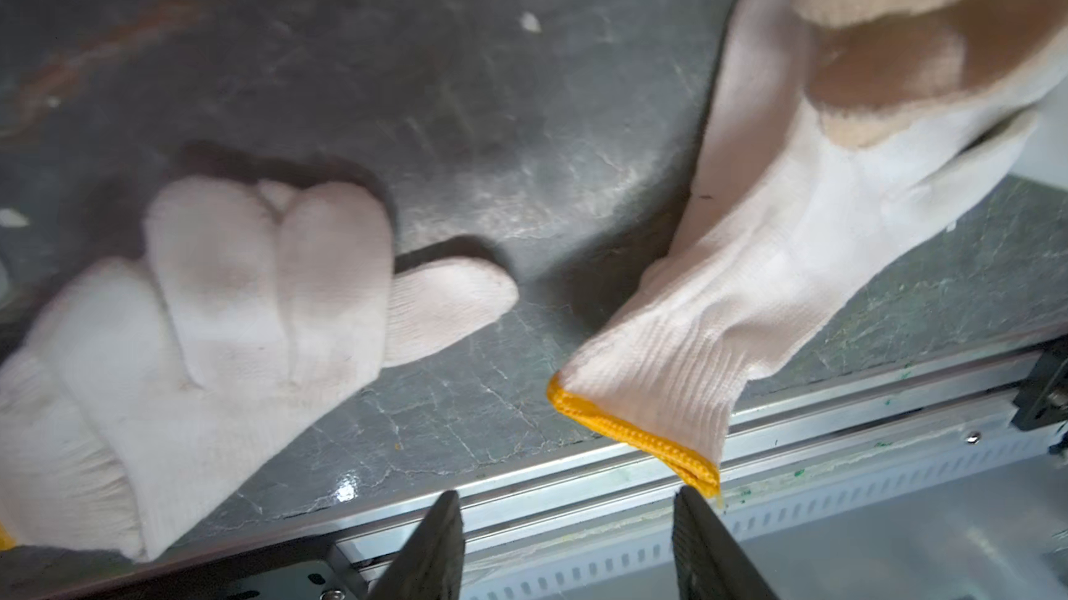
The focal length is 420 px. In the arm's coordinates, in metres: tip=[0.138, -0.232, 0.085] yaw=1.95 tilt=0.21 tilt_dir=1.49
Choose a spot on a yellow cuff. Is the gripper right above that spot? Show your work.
Yellow cuff: pixel (635, 433)
Where the gripper would land: (530, 298)
Error right in the picture ≈ 0.031 m
Error up in the picture ≈ -0.028 m
Picture right, in the arm's axes = (cos(yaw), sin(yaw)) = (cos(1.95), sin(1.95)) = (-0.370, 0.929)
Picture up, in the arm's axes = (-sin(yaw), cos(yaw)) = (-0.929, -0.370)
Move = error right × picture right + error up × picture up = 0.031 × (-0.370, 0.929) + (-0.028) × (-0.929, -0.370) = (0.015, 0.039) m
Target = tip + move = (0.138, -0.232) + (0.015, 0.039) = (0.153, -0.193) m
Distance to move = √(0.015² + 0.039²) = 0.042 m
Lined up (within 0.02 m)? 0.042 ≥ 0.02, so no
